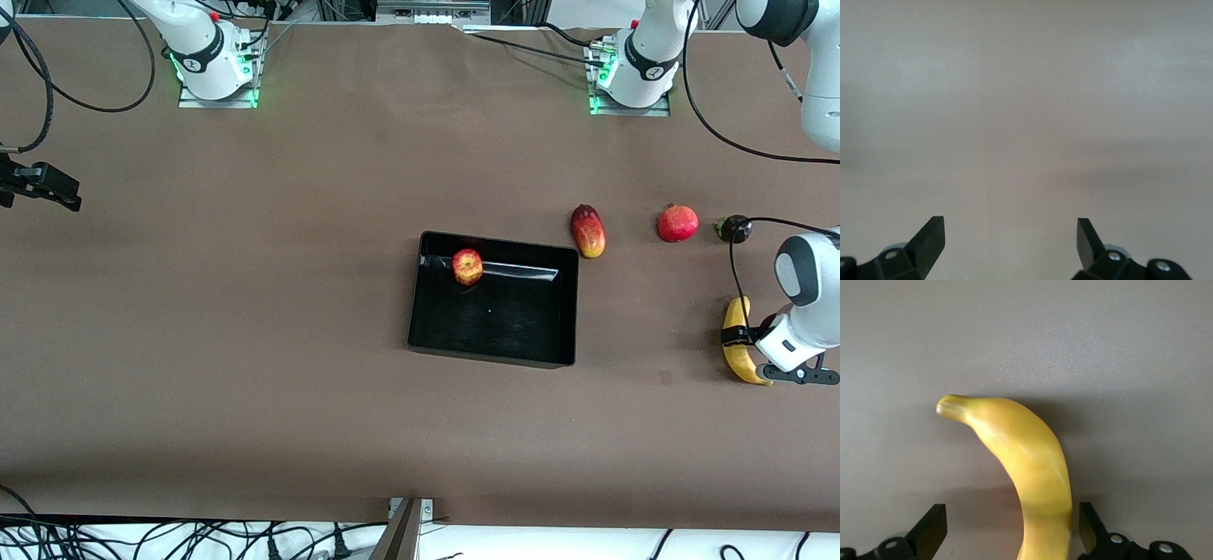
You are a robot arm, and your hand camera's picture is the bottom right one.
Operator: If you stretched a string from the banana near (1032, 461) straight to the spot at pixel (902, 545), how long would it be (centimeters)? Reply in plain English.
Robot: The estimated distance from the spot at pixel (902, 545) to the banana near (1032, 461) is 7.5 cm.
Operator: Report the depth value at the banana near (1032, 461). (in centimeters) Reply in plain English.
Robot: The range from the camera to the banana near (1032, 461) is 13.3 cm.
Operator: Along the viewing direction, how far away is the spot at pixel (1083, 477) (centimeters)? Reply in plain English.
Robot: The estimated depth of the spot at pixel (1083, 477) from the camera is 16.7 cm.
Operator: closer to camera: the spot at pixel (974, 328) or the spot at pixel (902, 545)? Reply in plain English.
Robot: Between the spot at pixel (974, 328) and the spot at pixel (902, 545), the one closer to the camera is the spot at pixel (902, 545).
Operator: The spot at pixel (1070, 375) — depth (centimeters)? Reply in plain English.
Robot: The distance between the lens and the spot at pixel (1070, 375) is 15.6 cm.
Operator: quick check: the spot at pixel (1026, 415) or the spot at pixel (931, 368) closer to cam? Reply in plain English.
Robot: Between the spot at pixel (1026, 415) and the spot at pixel (931, 368), the lens is nearest to the spot at pixel (1026, 415).
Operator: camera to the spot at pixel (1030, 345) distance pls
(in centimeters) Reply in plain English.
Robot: Relative to the camera, the spot at pixel (1030, 345) sits at a depth of 15.5 cm.
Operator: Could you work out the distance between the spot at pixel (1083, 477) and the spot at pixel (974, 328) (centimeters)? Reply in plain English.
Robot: Measured point to point, the spot at pixel (1083, 477) and the spot at pixel (974, 328) are 13.2 cm apart.
